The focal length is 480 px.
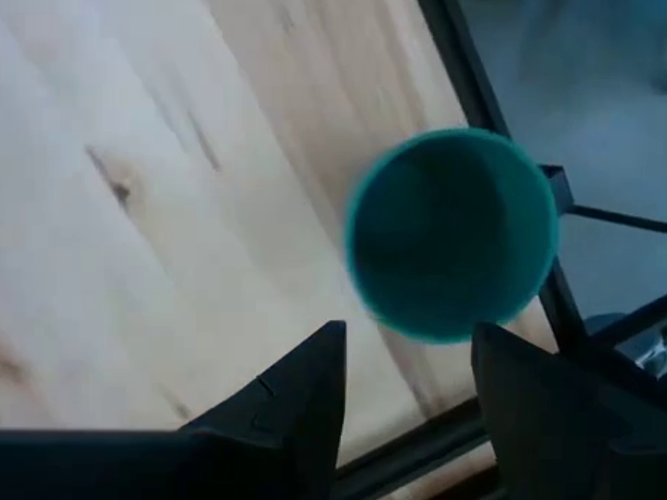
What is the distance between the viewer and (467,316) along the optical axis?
0.600 feet

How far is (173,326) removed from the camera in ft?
0.86

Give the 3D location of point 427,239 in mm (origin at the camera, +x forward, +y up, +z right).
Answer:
(257, 6, 52)

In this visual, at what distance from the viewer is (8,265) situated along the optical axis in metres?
0.24

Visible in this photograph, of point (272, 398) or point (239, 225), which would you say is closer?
point (272, 398)

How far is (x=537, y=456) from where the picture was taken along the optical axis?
6.9 cm

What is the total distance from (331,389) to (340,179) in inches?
6.97

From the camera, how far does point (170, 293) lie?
0.26 meters

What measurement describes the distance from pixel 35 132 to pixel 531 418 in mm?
248

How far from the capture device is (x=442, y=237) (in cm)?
25.2

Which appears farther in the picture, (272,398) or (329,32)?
(329,32)

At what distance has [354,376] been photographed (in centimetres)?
28.2

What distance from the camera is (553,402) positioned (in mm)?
65

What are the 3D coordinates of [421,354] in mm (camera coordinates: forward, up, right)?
(284, -63, 54)

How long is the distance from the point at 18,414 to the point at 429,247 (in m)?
0.24

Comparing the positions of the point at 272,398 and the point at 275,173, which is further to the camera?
the point at 275,173

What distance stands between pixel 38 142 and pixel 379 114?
0.17 meters

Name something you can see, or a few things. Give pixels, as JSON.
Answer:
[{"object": "dark teal bowl", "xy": [452, 234]}]
